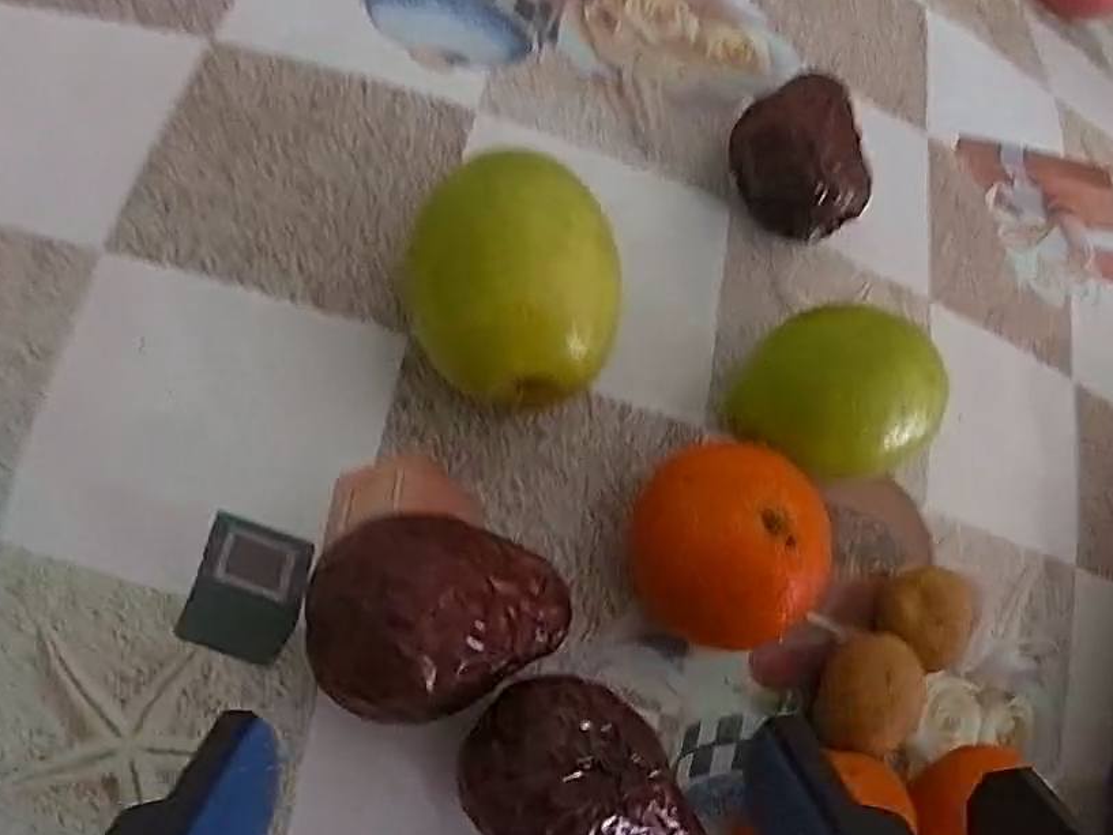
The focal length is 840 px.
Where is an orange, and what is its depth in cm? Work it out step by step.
Position in the image: (730, 533)
Opposite edges: (720, 649), (739, 442)
Apparent span = sqrt((739 - 720)^2 + (649 - 442)^2) = 208 px
Real span: about 3.7 cm
Distance from the camera = focal length * real span / apparent span = 840 * 3.7 / 208 = 14.9 cm
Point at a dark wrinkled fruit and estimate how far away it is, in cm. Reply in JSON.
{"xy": [571, 786], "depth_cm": 12.2}
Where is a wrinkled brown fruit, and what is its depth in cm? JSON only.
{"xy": [798, 165], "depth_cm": 16.3}
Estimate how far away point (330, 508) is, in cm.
14.9
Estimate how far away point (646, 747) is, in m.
0.132
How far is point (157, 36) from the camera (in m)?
0.159
